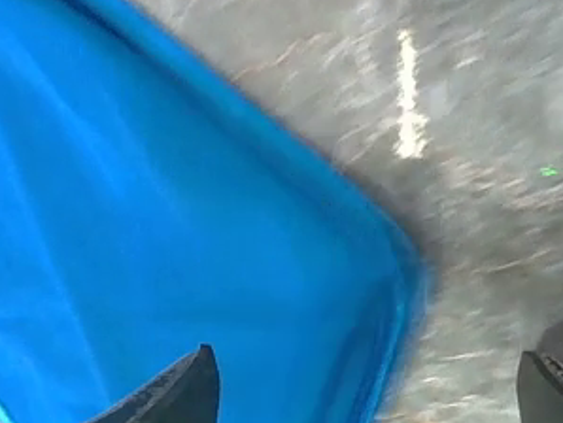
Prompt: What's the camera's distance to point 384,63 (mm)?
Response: 154 mm

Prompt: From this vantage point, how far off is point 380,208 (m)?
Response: 0.165 m

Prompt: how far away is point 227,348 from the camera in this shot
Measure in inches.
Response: 8.7 in

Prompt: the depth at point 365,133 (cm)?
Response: 16.3 cm

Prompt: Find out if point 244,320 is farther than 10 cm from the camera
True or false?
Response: true

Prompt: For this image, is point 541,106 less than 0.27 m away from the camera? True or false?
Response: true

